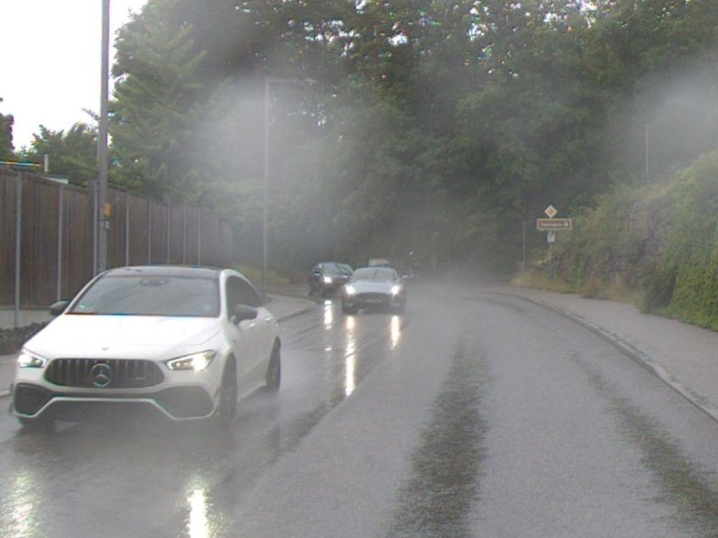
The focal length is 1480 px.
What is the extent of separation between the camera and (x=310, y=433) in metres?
13.6

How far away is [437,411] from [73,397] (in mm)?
3565

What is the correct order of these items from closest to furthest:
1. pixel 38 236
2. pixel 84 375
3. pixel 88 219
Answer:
1. pixel 84 375
2. pixel 38 236
3. pixel 88 219

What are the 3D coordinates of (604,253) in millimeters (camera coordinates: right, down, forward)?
(8750, -528, 52436)

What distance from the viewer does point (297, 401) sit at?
1541 cm

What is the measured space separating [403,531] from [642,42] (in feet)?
235

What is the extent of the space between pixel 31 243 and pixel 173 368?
1657cm

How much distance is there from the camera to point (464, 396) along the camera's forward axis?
16720 mm

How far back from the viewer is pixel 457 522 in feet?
28.8

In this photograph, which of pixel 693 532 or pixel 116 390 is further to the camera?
pixel 116 390

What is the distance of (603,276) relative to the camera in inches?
2068

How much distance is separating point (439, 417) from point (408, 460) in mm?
3095

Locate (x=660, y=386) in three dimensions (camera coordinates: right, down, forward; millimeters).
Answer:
(3623, 1357, 17605)

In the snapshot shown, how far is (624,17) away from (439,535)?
72.0m

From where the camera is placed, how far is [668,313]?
33356 mm

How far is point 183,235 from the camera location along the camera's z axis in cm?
4287

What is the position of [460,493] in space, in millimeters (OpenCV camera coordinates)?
(663, 1395, 9661)

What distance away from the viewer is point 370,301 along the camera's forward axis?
44.5 meters

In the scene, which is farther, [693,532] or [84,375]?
[84,375]

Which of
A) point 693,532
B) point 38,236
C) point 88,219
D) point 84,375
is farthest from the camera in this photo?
point 88,219

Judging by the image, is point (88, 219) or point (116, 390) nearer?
point (116, 390)

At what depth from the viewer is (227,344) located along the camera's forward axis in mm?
14270

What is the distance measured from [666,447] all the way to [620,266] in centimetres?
3773
